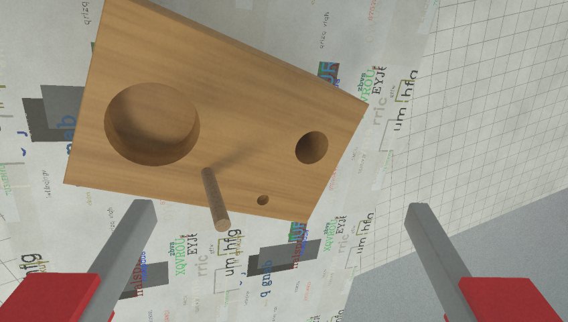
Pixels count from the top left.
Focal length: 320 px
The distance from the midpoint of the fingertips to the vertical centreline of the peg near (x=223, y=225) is 2.6cm.
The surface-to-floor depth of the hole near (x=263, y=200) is 0.5cm.
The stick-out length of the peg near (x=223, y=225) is 4.5cm.
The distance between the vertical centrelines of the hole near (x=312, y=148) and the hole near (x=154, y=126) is 8.5cm.
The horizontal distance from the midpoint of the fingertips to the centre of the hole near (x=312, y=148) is 4.5cm.
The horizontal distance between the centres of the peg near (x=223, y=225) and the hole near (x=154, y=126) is 3.6cm.
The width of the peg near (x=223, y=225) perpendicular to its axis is 0.7cm.
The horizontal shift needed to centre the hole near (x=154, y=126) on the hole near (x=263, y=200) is 7.4cm.
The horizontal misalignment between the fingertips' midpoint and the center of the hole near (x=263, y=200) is 4.5cm.
